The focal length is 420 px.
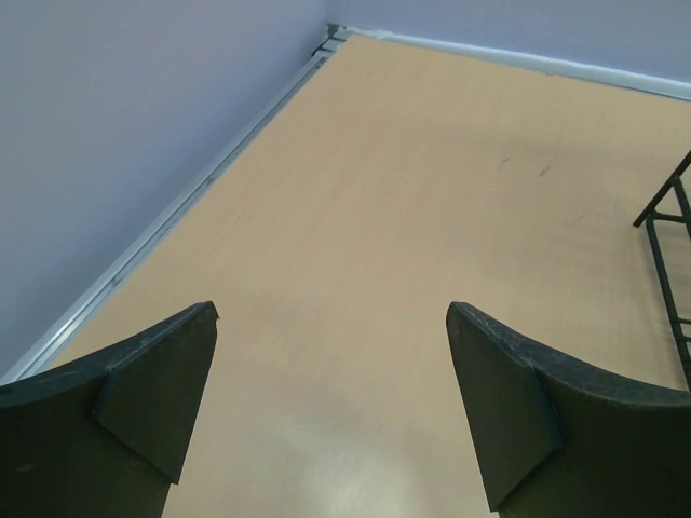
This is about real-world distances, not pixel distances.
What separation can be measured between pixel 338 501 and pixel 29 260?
25.4 centimetres

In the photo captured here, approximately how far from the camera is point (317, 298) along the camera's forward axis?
285 mm

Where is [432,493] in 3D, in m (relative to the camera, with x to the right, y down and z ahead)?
(0.043, 0.116, 0.212)

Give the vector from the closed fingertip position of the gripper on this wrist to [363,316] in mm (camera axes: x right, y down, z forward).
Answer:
(15, 17, 126)

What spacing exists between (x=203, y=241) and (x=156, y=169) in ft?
0.301

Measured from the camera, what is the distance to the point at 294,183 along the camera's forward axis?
0.354 m

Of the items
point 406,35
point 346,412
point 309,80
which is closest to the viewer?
point 346,412

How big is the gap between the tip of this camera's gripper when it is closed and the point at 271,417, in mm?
118

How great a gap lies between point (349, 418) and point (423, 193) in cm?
18.9

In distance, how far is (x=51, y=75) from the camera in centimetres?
25.7

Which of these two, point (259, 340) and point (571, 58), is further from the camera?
point (571, 58)

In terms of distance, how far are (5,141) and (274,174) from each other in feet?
0.593

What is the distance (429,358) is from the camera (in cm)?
25.7

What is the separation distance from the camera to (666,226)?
0.315m

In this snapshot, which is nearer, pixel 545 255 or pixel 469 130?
pixel 545 255

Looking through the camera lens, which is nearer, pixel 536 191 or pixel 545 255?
pixel 545 255

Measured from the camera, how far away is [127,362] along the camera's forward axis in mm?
93

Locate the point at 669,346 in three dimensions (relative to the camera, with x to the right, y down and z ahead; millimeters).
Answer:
(198, 50, 257)

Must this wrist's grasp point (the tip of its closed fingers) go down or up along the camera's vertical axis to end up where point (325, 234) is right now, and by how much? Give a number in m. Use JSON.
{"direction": "up", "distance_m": 0.039}

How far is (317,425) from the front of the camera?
234 millimetres

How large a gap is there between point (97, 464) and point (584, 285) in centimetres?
29.4

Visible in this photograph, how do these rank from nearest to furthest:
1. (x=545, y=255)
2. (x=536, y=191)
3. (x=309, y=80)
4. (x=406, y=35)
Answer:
1. (x=545, y=255)
2. (x=536, y=191)
3. (x=309, y=80)
4. (x=406, y=35)

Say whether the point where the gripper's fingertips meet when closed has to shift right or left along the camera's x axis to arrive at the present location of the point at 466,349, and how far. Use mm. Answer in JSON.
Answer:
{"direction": "right", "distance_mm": 42}

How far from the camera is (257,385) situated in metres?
0.249

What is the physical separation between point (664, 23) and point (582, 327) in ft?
1.142

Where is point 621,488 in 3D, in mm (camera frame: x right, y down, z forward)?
(40, 32, 60)

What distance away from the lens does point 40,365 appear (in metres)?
0.271
